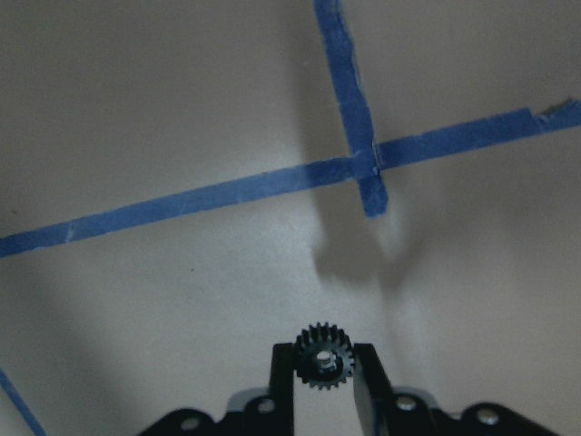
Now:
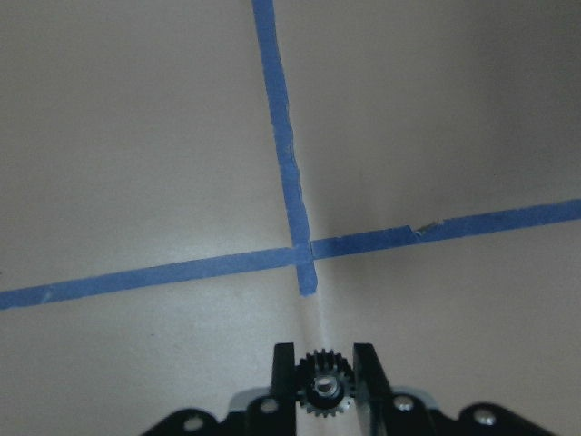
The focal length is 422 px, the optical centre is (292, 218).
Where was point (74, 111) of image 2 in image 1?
out of view
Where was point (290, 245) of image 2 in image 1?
[347, 153]
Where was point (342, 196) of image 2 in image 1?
[421, 73]
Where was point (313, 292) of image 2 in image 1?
[383, 211]
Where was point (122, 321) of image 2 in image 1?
[156, 256]
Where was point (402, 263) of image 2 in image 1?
[514, 165]
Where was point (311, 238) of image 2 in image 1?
[377, 140]
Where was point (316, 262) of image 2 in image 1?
[385, 172]
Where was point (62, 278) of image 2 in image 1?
[79, 213]
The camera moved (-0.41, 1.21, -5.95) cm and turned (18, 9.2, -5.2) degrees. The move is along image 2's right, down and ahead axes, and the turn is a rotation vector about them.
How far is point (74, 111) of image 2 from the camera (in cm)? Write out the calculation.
Match in image 1: out of view, so can't triangulate
Estimated depth ≈ 21.6 cm
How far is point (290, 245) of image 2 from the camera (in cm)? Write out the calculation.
Match in image 1: (347, 153)
Lens distortion: small
Corrected for the turn = (347, 153) rotated by (-18, -9.2, 5.2) degrees = (278, 289)
Disparity in y = 289 - 245 = 44 px
Pixels from centre = 289 - 218 = 71 px
Depth = (focal length · move down - pixels from centre · move ahead) / disparity = (422 · 1.21 - 71 · (-5.95)) / 44 = (510.62 - (-422.45)) / 44 = 933.07 / 44 = 21.2 cm
